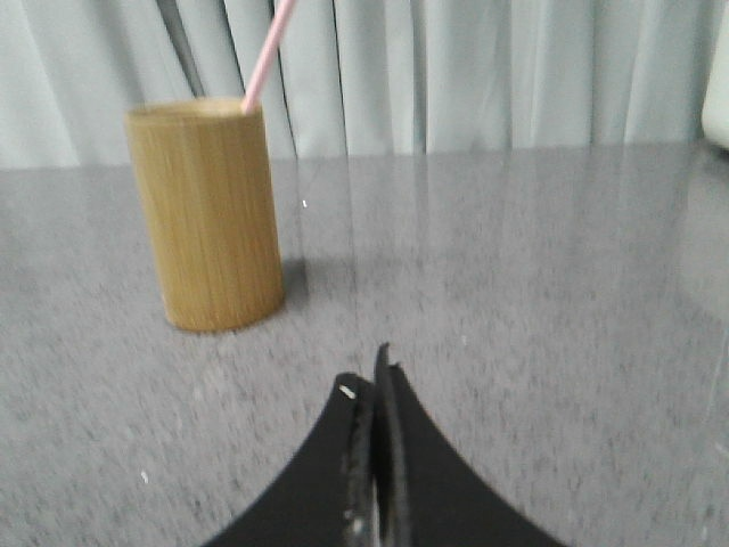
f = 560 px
Query: Is the bamboo holder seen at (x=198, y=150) beyond where the jaws end up after a 52 centimetres advance along their pointing direction? Format: JSON
Result: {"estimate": false}
Query: Which way should I jog the tool to line it up with the bamboo holder, left or right? Format: JSON
Result: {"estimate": "left"}
